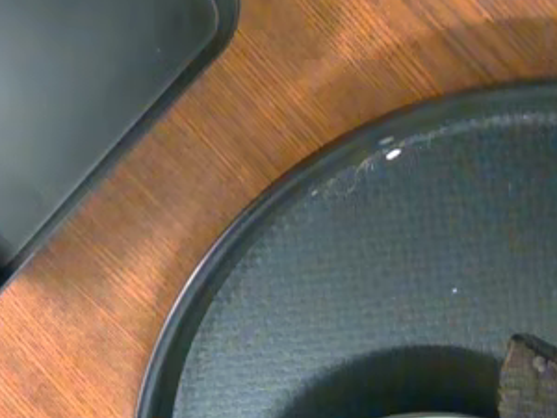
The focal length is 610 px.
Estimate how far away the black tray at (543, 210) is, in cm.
28.6
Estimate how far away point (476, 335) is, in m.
0.275
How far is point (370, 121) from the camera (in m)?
0.262
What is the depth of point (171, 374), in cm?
28.3
